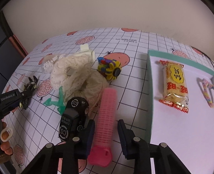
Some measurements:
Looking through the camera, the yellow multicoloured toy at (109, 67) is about 14.8 centimeters away.
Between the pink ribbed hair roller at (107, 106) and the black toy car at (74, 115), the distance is 4.5 centimeters.
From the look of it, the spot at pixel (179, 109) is 10.4 centimeters from the camera.
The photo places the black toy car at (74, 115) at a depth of 10.7 centimeters.
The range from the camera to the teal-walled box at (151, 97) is 11.6 centimeters.
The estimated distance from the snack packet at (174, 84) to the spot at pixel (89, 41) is 28.3 centimeters.
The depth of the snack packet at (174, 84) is 11.4 centimeters.
